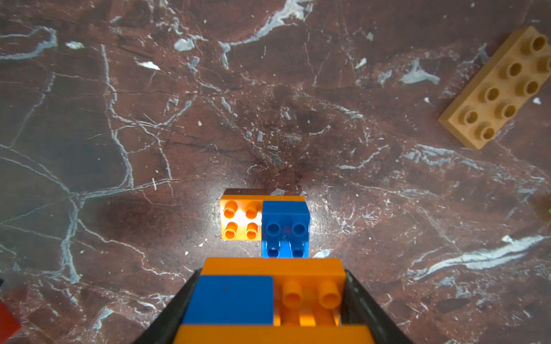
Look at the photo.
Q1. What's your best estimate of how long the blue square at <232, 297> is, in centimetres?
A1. 3.2 centimetres.

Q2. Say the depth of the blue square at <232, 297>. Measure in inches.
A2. 3.0 inches.

